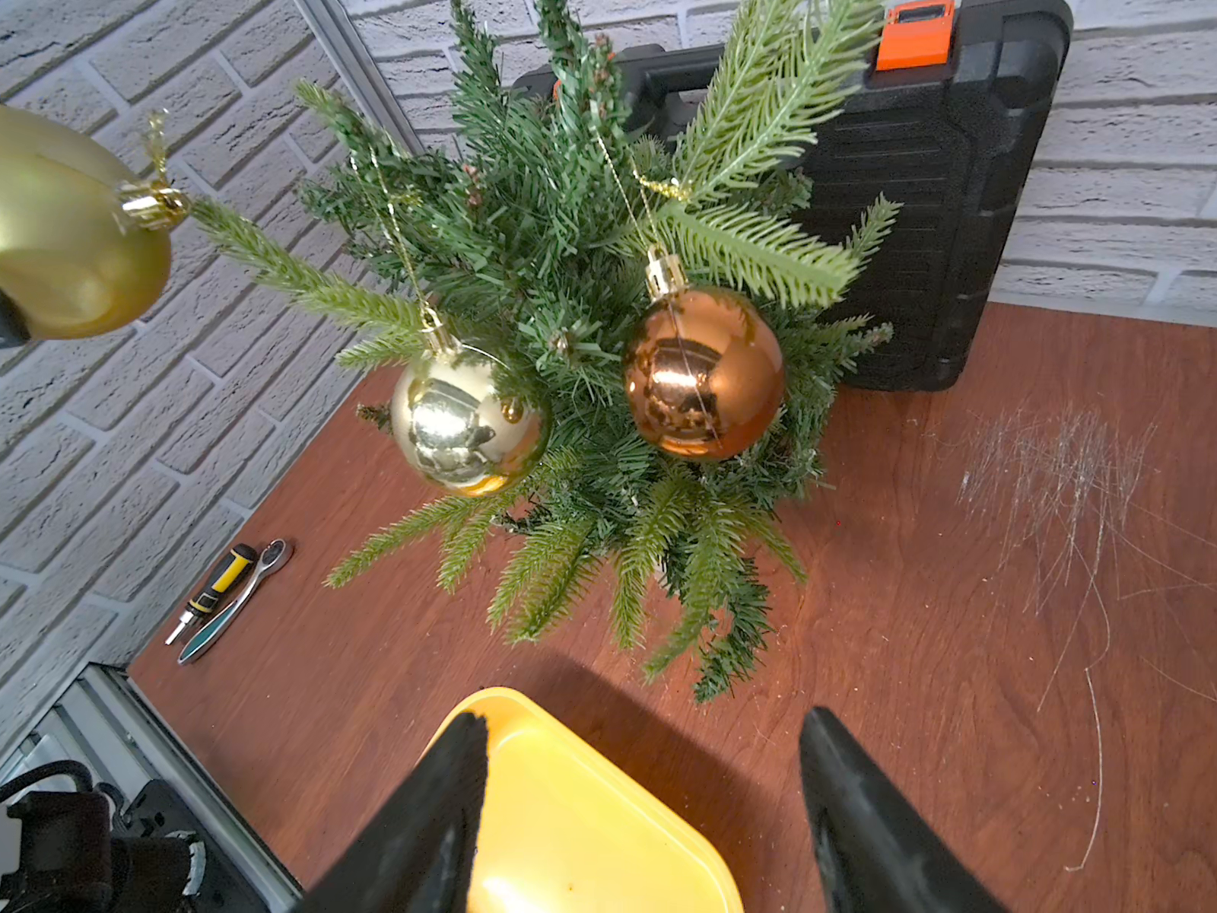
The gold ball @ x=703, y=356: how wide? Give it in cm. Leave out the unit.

4.4

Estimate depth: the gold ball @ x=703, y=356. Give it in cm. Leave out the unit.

13.7

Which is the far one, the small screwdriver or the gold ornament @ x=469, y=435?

small screwdriver

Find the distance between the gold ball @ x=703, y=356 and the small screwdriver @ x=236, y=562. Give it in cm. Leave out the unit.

69.0

